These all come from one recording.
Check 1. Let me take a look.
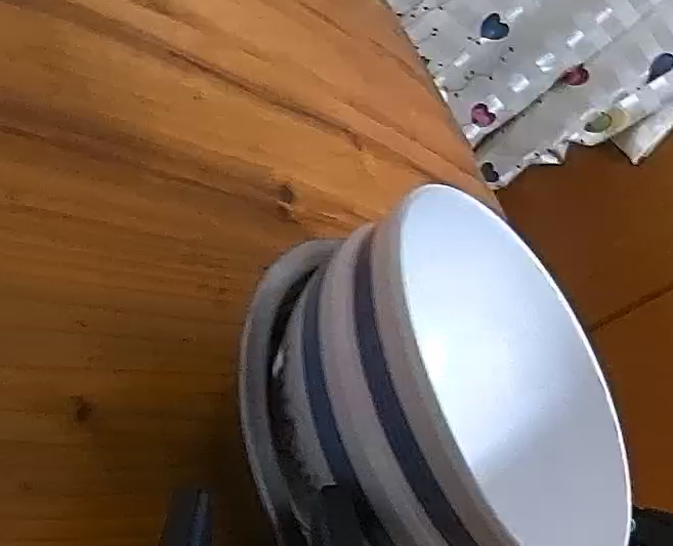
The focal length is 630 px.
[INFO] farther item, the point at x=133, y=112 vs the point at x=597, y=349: The point at x=597, y=349
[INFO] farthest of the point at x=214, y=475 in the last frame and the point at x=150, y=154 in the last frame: The point at x=150, y=154 in the last frame
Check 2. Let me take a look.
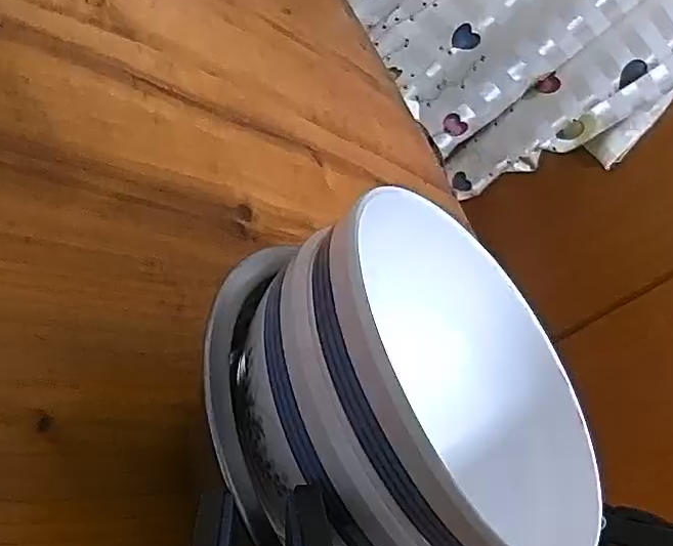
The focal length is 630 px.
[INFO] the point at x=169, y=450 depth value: 173 millimeters
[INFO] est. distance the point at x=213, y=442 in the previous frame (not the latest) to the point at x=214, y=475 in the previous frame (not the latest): 10 millimeters
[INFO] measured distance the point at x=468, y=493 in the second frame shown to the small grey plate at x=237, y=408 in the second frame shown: 51 millimeters
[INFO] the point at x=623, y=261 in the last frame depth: 990 millimeters
